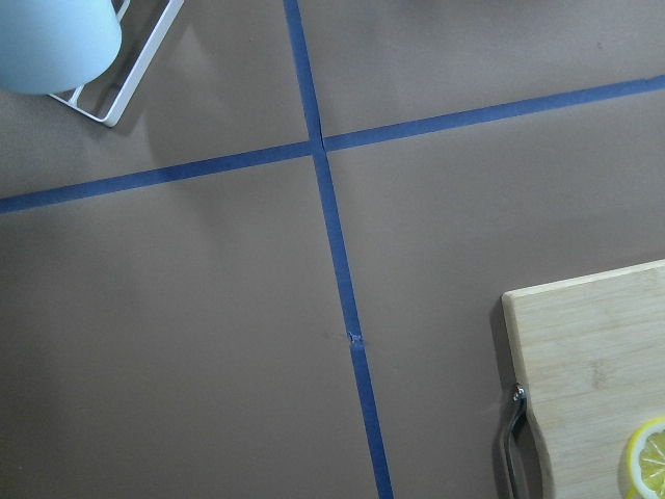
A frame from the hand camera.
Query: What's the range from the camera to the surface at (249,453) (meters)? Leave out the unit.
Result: 0.327
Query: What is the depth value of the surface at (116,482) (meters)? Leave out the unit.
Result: 0.324
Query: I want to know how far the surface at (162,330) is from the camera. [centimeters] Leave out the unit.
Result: 32.5
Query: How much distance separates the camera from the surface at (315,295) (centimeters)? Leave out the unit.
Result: 32.9
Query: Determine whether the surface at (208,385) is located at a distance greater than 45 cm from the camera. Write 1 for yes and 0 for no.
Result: 0
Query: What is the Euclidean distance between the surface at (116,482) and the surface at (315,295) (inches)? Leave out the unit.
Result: 7.2
